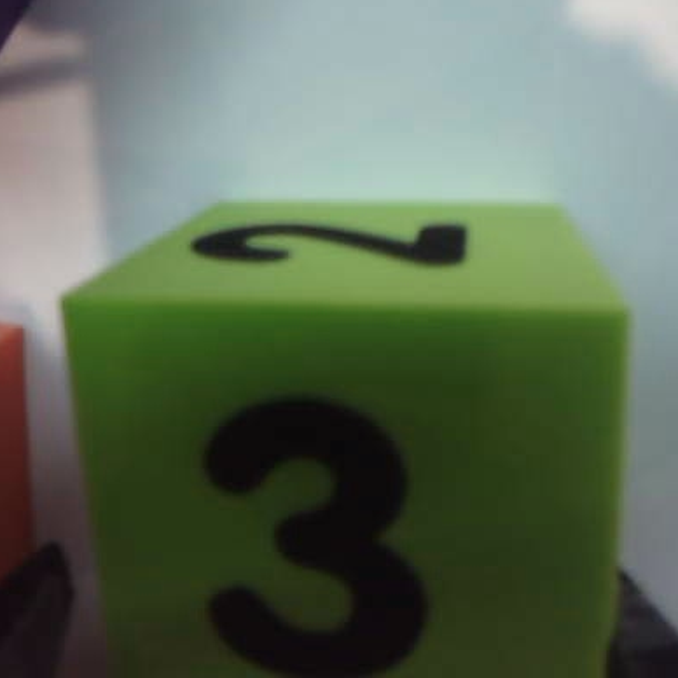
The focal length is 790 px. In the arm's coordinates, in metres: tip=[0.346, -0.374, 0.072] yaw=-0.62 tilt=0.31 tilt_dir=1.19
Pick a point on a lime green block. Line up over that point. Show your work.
Lime green block: at (348, 408)
Spot straight below the gripper: (358, 458)
Offset right in the image: about 0.005 m
Offset up in the image: about 0.031 m
Image right, in the arm's axes = (cos(yaw), sin(yaw)) = (cos(-0.62), sin(-0.62)) = (0.814, -0.581)
Image up, in the arm's axes = (-sin(yaw), cos(yaw)) = (0.581, 0.814)
Move = offset right * image right + offset up * image up = 0.005 * (0.814, -0.581) + 0.031 * (0.581, 0.814) = (0.022, 0.022) m
Goal = tip + move = (0.346, -0.374) + (0.022, 0.022) = (0.368, -0.352) m
Length of the move = sqrt(0.022^2 + 0.022^2) = 0.031 m
Lined up already (within 0.02 m)? 0.031 >= 0.02, so no
